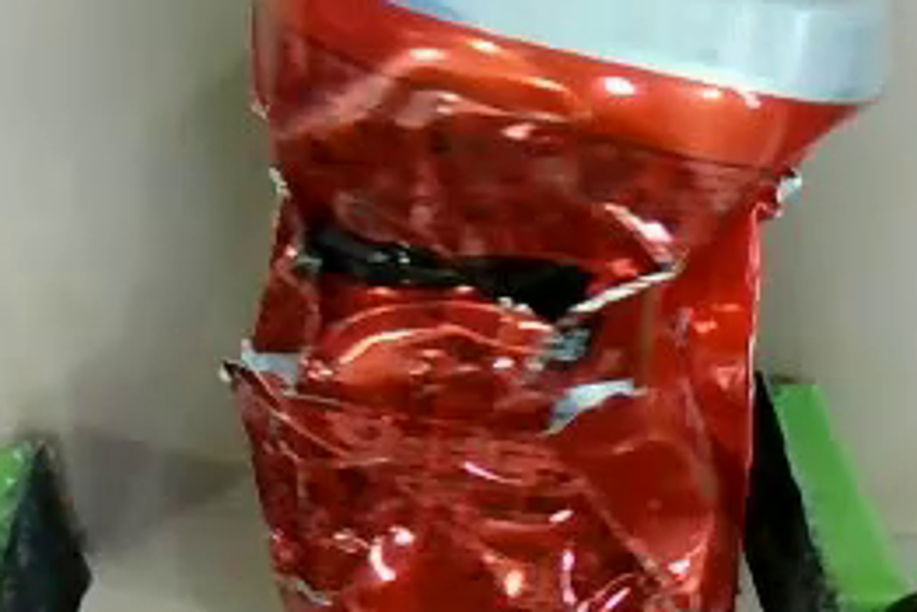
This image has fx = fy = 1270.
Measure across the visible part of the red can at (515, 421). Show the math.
Real size ≈ 4.4 cm
Edge pixels: (233, 361), (746, 470)
Size in pixels = √((746 − 233)² + (470 − 361)²) = 524 px
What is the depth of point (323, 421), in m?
0.095
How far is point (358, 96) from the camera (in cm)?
8.6
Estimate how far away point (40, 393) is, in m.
0.145
